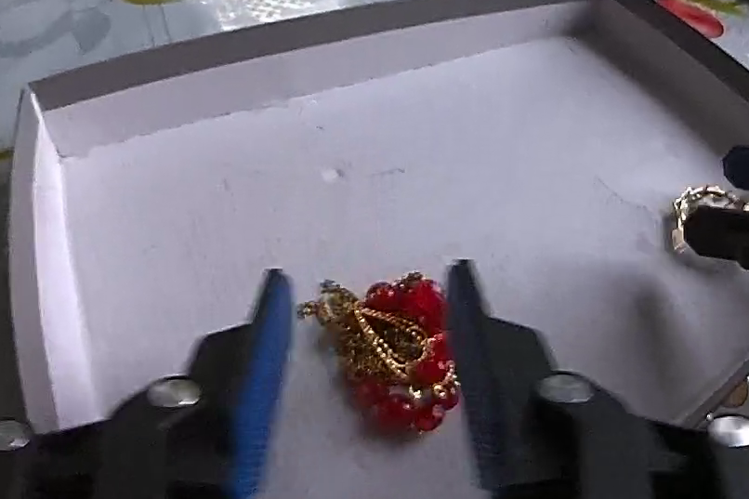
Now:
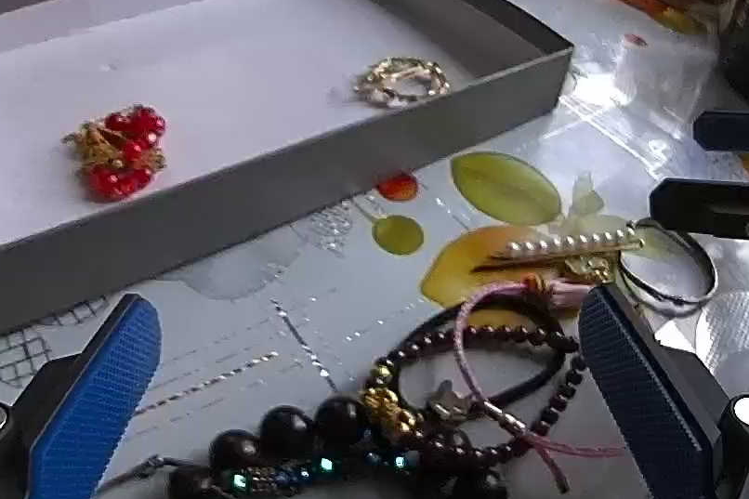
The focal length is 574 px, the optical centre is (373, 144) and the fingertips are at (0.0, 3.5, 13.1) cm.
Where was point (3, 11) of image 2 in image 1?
[169, 75]
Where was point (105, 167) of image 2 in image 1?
[378, 377]
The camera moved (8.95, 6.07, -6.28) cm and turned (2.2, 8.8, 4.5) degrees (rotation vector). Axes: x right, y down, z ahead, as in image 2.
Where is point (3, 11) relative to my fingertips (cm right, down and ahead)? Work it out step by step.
Same point in image 1: (169, 75)
Lens distortion: too large to triangulate
Depth by eye ≈ 26.0 cm
Right of the camera ≈ -20.2 cm
Down from the camera ≈ -7.2 cm
Offset = (right, down, depth) - fingertips = (-20.2, -7.2, 26.0) - (0.0, 3.5, 13.1) = (-20.2, -10.7, 12.9) cm
Between the fingers? no
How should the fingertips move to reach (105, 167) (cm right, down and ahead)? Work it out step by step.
Same point in image 1: (378, 377)
Lens distortion: large, but it has little effect on this depth
With the camera's turn undone = (378, 377) rotated by (-2.2, -8.8, -4.5) degrees = (308, 407)
Shift in y = 407 - 167 = 240 px
Pixels from centre = 407 - 144 = 263 px
Depth = (focal length × move down - pixels from centre × move ahead) / shift = (574 × 6.07 - 263 × (-6.28)) / 240 = (3484.18 - (-1651.64)) / 240 = 5135.82 / 240 = 21.4 cm
Right of the camera ≈ -10.8 cm
Down from the camera ≈ 1.0 cm
Offset = (right, down, depth) - fingertips = (-10.8, 1.0, 21.4) - (0.0, 3.5, 13.1) = (-10.8, -2.5, 8.3) cm
Between the fingers? no
